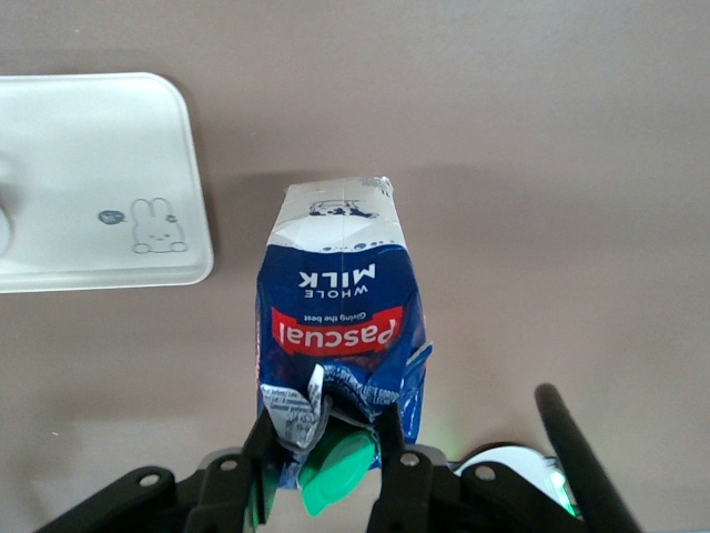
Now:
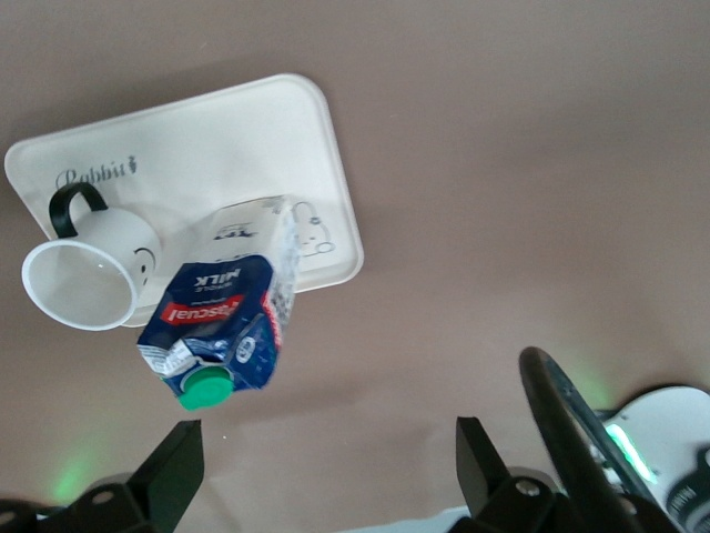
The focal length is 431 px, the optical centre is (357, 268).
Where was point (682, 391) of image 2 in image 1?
[519, 450]
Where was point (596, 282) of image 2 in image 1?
[439, 327]
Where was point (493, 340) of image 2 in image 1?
hidden
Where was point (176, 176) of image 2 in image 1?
[30, 148]
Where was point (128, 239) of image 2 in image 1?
out of view
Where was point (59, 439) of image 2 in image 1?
out of view
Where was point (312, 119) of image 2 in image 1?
[171, 120]
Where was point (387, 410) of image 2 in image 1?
[232, 431]
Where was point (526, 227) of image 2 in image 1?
hidden
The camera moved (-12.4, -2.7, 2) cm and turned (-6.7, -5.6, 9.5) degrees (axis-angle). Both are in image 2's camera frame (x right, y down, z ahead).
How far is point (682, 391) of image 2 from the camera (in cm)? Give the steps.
In image 1: (519, 450)
Lens distortion: small
With the camera's turn undone = (519, 450) rotated by (6.7, 5.6, -9.5) degrees = (586, 368)
Shift in x = 586 - 682 = -96 px
Pixels from centre = 586 - 357 = 229 px
Depth = (focal length * move right - pixels from centre * move ahead) / shift = (431 * (-12.4) - 229 * 2) / (-96) = (-5344.4 - 458) / (-96) = -5802.4 / (-96) = 60.4 cm
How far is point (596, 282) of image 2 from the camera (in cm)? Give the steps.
In image 1: (439, 327)
Lens distortion: small
With the camera's turn undone = (439, 327) rotated by (6.7, 5.6, -9.5) degrees = (487, 259)
Shift in x = 487 - 596 = -109 px
Pixels from centre = 487 - 357 = 130 px
Depth = (focal length * move right - pixels from centre * move ahead) / shift = (431 * (-12.4) - 130 * 2) / (-109) = (-5344.4 - 260) / (-109) = -5604.4 / (-109) = 51.4 cm
